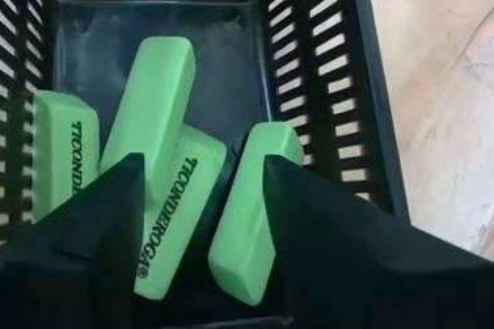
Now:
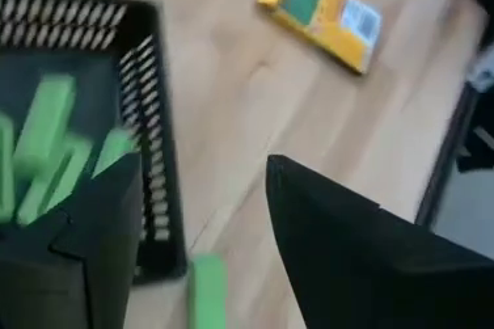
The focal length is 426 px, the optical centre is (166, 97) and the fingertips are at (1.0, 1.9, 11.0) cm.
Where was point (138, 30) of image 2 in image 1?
out of view
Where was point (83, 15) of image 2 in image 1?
out of view
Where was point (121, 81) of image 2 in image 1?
[270, 42]
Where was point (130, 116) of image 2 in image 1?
[290, 97]
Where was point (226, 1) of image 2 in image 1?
out of view
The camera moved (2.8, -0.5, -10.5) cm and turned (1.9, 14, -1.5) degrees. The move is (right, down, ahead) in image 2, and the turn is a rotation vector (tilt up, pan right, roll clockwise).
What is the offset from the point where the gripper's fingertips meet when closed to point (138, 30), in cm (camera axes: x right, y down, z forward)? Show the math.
Match in image 1: out of view, so can't triangulate
Depth by eye ≈ 25.8 cm
Right of the camera = (x - centre x) × depth / focal length = (138 - 166) × 25.8 / 426 = -1.7 cm
Down from the camera = (y - centre y) × depth / focal length = (30 - 97) × 25.8 / 426 = -4.1 cm
Offset = (right, down, depth) - fingertips = (-1.7, -4.1, 25.8) - (1.0, 1.9, 11.0) = (-2.7, -6.0, 14.8) cm
Would the fingertips close on that exact spot? no
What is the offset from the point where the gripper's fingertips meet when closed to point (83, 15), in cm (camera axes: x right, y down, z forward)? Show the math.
Match in image 1: out of view, so can't triangulate
Depth by eye ≈ 24.8 cm
Right of the camera = (x - centre x) × depth / focal length = (83 - 166) × 24.8 / 426 = -4.8 cm
Down from the camera = (y - centre y) × depth / focal length = (15 - 97) × 24.8 / 426 = -4.8 cm
Offset = (right, down, depth) - fingertips = (-4.8, -4.8, 24.8) - (1.0, 1.9, 11.0) = (-5.8, -6.7, 13.8) cm
Would the fingertips close on that exact spot? no
